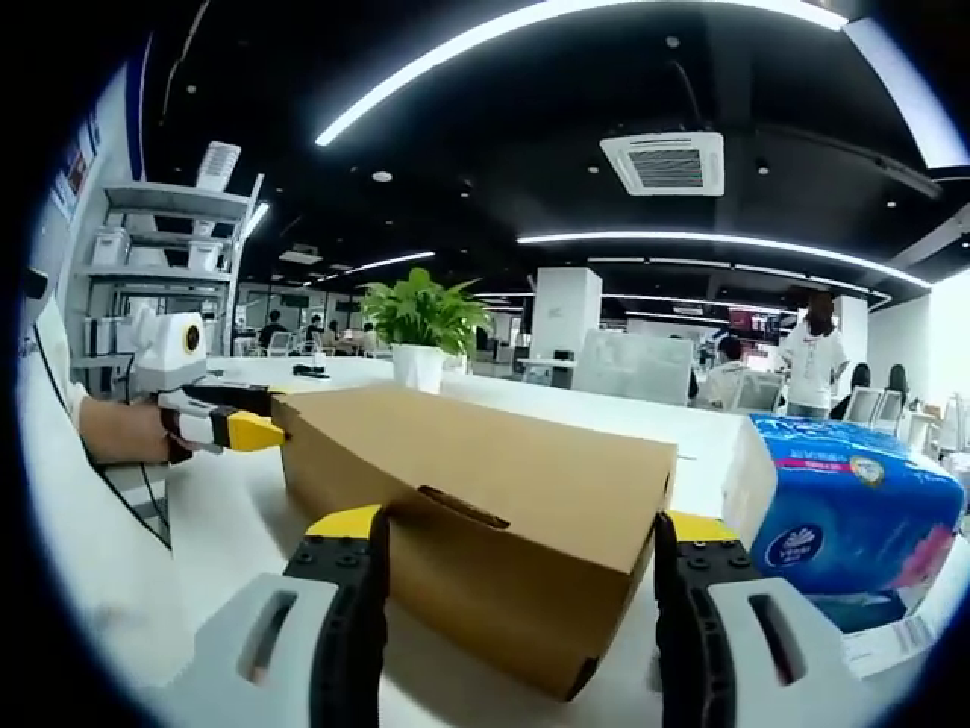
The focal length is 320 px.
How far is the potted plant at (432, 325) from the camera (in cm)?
87.8
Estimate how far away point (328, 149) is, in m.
2.205
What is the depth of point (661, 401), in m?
1.069
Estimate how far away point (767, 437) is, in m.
0.103
